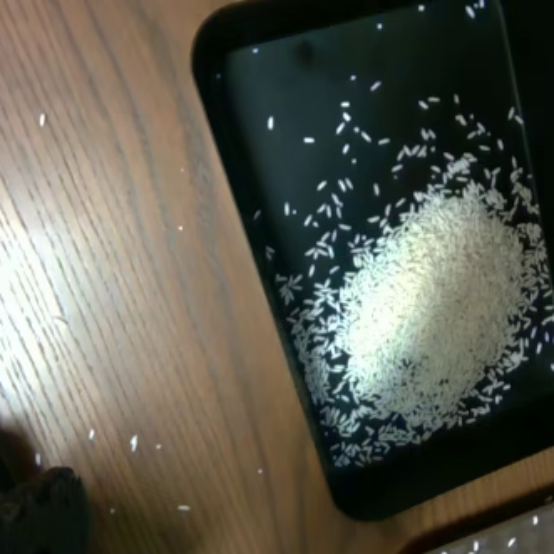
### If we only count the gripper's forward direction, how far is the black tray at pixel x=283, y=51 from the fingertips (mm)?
235

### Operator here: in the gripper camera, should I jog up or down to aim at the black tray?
up

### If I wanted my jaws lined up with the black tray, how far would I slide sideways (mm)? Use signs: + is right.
-26

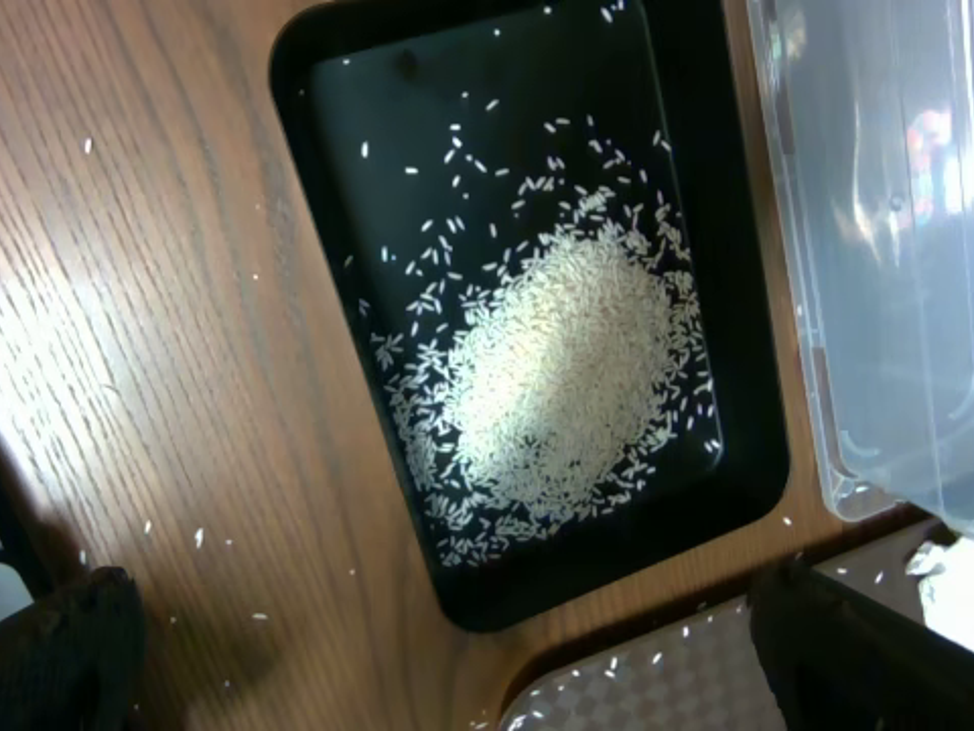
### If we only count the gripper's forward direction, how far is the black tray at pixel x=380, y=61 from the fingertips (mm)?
235

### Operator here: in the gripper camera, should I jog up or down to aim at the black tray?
up

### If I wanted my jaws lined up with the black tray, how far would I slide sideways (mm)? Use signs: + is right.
-26

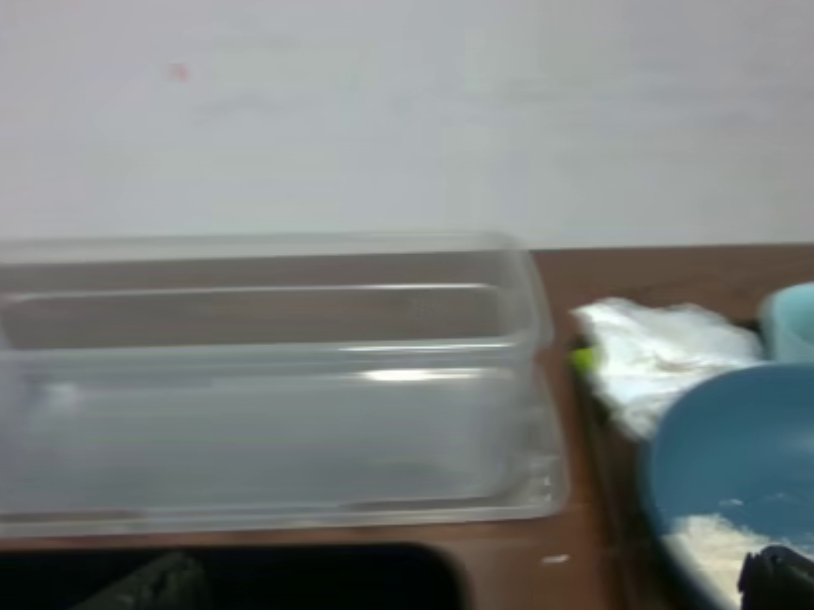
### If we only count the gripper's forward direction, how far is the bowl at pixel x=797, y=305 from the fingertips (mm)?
316

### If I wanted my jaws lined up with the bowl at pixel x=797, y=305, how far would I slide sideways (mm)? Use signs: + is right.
+210

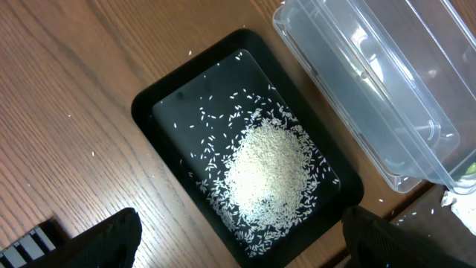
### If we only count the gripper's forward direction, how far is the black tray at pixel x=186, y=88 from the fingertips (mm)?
250

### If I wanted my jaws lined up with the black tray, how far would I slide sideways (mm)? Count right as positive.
-73

